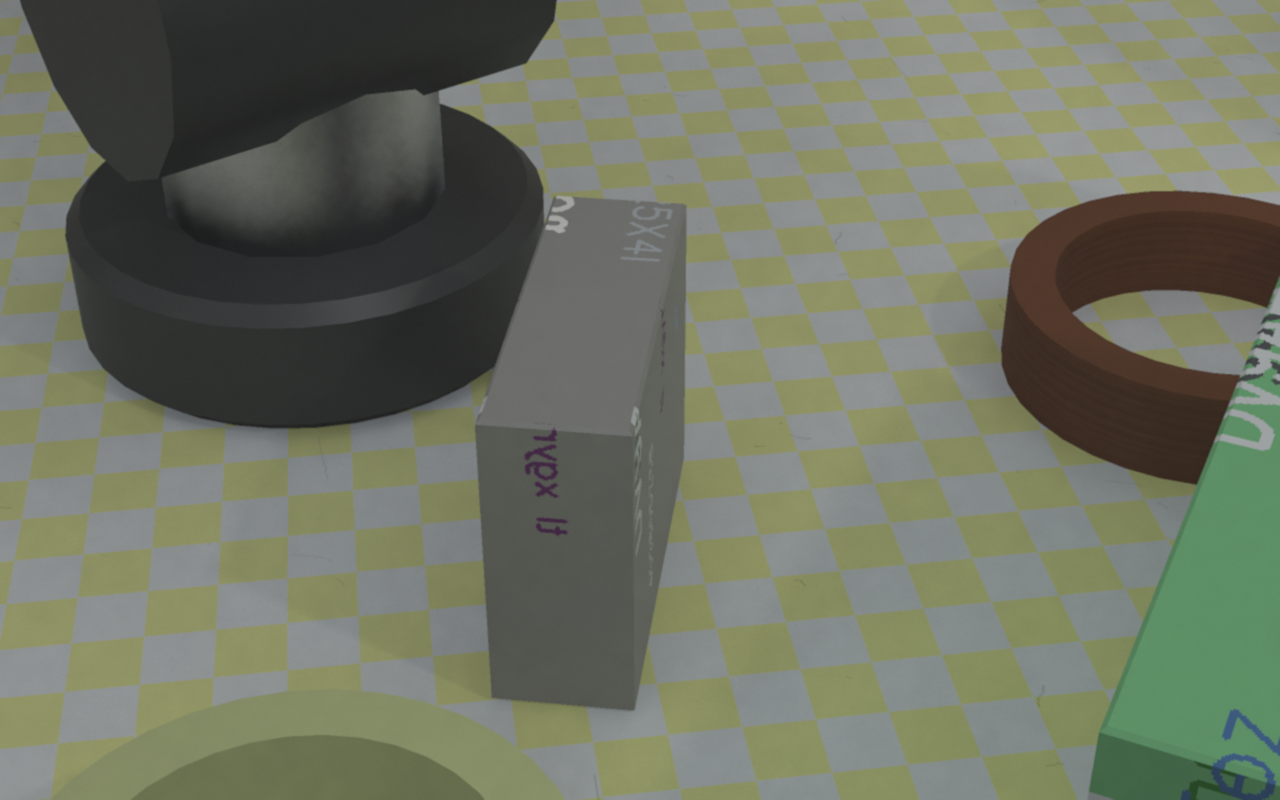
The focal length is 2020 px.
the spot at (969,388) to the box at (584,453) straight line ... 0.16 m
the spot at (489,134) to the spot at (307,431) straight line ... 0.10 m
the spot at (391,780) to the spot at (1109,749) straight line ... 0.15 m
the spot at (520,347) to the spot at (1196,473) straight line ... 0.17 m
